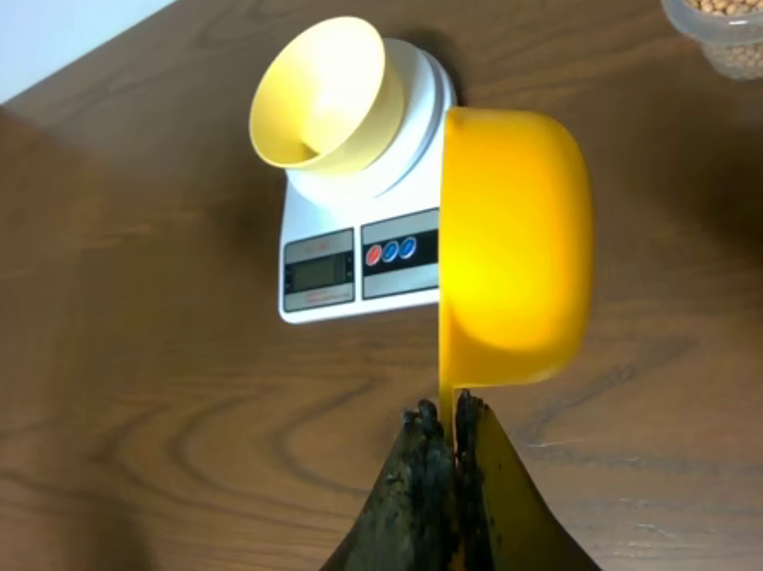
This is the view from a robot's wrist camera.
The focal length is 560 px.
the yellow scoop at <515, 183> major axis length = 5.2 cm
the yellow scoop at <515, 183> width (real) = 2.7 cm
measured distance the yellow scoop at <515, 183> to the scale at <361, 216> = 32.0 cm
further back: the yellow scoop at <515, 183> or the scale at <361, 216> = the scale
